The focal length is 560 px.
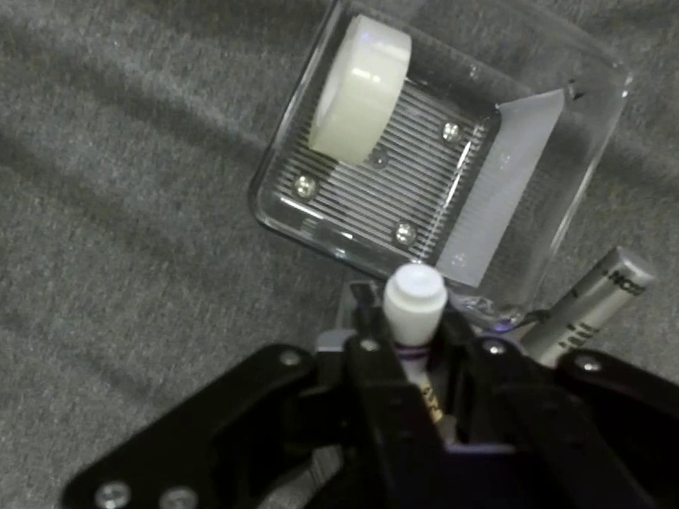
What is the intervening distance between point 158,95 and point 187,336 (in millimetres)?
106

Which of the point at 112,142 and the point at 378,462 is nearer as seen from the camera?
the point at 378,462

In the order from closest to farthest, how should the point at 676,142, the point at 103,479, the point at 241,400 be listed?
1. the point at 103,479
2. the point at 241,400
3. the point at 676,142

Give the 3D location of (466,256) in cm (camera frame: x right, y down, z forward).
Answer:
(5.4, 0.1, 24.7)

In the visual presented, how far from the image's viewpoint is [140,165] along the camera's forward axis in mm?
237

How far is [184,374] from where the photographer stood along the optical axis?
0.823 ft

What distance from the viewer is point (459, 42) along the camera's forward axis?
26.1cm

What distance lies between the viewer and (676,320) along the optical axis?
30.0cm

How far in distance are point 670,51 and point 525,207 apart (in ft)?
0.428

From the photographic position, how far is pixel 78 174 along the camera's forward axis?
232 mm

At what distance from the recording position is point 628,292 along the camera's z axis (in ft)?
0.566

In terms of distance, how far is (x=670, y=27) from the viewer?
0.925 feet

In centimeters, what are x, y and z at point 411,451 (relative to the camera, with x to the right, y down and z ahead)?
(1.1, 3.0, 8.6)

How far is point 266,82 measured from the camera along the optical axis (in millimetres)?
244

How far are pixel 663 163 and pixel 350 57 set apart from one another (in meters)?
0.181

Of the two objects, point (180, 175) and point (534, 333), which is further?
point (180, 175)

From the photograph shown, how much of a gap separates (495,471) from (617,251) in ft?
0.371

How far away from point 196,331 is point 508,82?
0.181 meters

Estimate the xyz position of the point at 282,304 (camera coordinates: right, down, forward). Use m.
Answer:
(-0.027, 0.023, 0.256)

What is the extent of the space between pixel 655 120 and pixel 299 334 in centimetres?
20.3

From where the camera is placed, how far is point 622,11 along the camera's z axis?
10.84 inches

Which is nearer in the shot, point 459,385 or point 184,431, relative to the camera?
point 184,431

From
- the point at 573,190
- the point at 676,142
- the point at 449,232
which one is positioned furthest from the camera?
the point at 676,142
